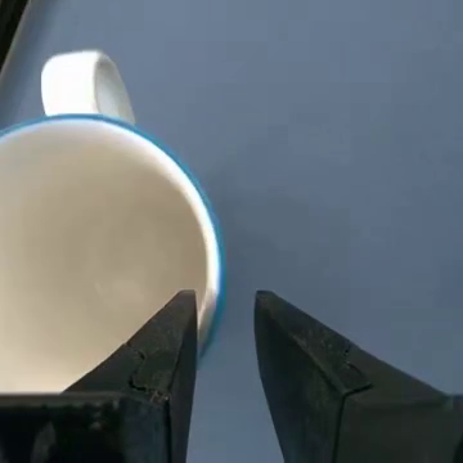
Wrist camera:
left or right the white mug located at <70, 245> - left
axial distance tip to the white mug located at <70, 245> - 4cm
